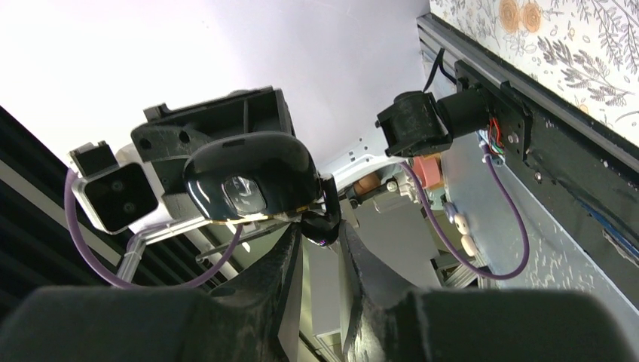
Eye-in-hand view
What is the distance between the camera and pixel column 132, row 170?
236 mm
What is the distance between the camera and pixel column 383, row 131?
470 mm
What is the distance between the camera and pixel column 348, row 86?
755 mm
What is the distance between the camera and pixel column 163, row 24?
633 mm
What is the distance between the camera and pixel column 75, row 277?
1889 mm
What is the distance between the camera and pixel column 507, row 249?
593 mm
